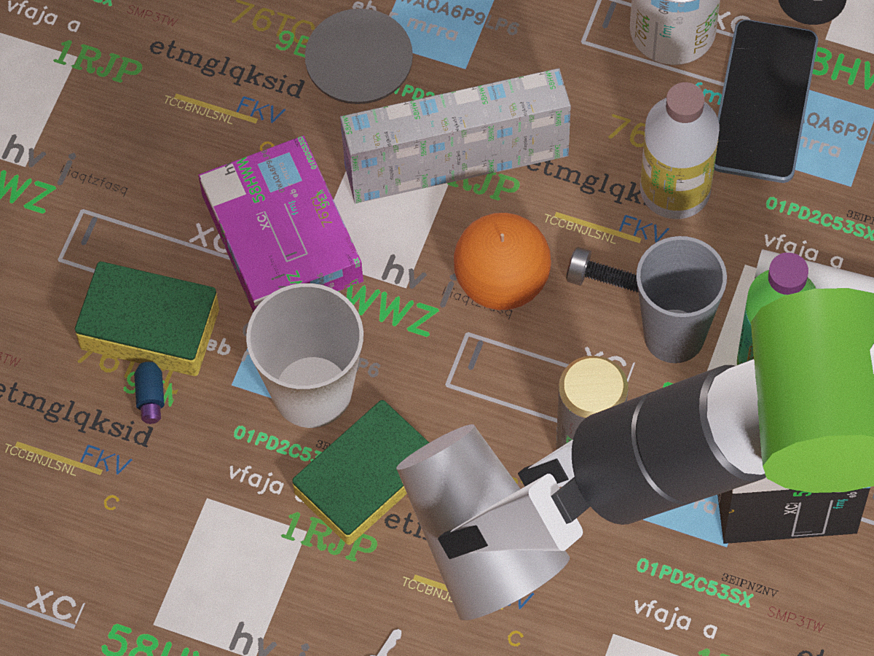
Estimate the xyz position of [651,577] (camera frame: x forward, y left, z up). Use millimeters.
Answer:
(2413, -169, -197)

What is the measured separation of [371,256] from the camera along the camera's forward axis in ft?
8.331

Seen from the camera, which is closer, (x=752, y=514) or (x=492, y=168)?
(x=752, y=514)

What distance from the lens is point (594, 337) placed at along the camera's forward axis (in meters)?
2.504

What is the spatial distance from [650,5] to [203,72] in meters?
0.388

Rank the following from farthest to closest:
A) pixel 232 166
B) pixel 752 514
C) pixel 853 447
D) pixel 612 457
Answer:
pixel 232 166
pixel 752 514
pixel 612 457
pixel 853 447

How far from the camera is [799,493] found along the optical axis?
7.676 ft

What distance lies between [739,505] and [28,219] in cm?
65.1

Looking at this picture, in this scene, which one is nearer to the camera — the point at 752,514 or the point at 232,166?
the point at 752,514

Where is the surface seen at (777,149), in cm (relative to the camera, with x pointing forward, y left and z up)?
(256.7, -28.6, 15.0)

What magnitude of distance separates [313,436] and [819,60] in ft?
1.803

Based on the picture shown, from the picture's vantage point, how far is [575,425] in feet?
7.717

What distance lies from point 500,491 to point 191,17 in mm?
760

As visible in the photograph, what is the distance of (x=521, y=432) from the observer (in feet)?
8.099

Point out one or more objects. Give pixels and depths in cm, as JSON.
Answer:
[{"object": "phone", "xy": [765, 100], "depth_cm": 258.7}, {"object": "sponge", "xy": [359, 472], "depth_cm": 242.6}]

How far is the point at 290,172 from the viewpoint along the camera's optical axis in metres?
2.531

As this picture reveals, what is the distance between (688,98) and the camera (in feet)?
7.964

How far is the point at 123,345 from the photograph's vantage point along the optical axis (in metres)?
2.476
